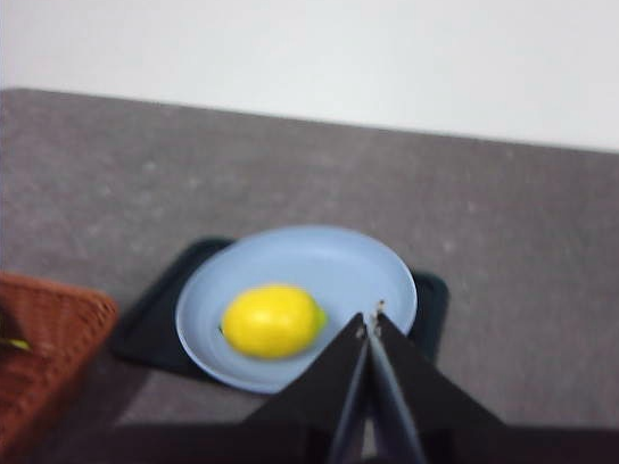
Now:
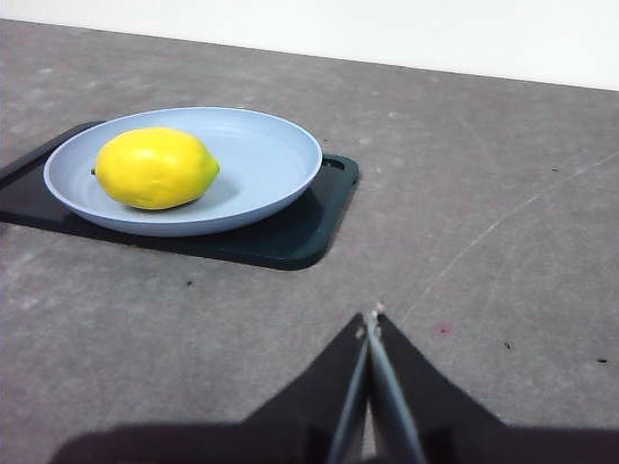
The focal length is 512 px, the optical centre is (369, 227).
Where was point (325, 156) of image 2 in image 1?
[415, 275]
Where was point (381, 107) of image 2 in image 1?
[460, 197]
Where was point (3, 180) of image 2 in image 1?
[138, 317]
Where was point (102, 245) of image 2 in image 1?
[230, 393]
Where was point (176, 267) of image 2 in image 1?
hidden
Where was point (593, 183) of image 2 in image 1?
out of view
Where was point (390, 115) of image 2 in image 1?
[470, 208]
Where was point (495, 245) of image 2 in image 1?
[587, 387]
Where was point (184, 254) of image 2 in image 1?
hidden
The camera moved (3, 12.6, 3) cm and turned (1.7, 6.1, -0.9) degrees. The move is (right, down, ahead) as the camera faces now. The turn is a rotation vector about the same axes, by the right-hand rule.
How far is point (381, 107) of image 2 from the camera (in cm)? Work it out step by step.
Same point in image 1: (460, 197)
Lens distortion: small
Corrected for the turn = (460, 197) rotated by (-1.7, -6.1, 0.9) degrees = (405, 214)
Shift in y = 214 - 107 = 107 px
Pixels from centre = 214 - 227 = -13 px
Depth = (focal length * move down - pixels from centre * move ahead) / shift = (512 * 12.6 - (-13) * 3) / 107 = (6451.2 - (-39)) / 107 = 6490.2 / 107 = 60.7 cm
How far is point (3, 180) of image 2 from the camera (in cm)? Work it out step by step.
Same point in image 1: (138, 317)
Lens distortion: small
Corrected for the turn = (138, 317) rotated by (-1.7, -6.1, 0.9) degrees = (66, 334)
Shift in y = 334 - 180 = 154 px
Pixels from centre = 334 - 227 = 107 px
Depth = (focal length * move down - pixels from centre * move ahead) / shift = (512 * 12.6 - 107 * 3) / 154 = (6451.2 - 321) / 154 = 6130.2 / 154 = 39.8 cm
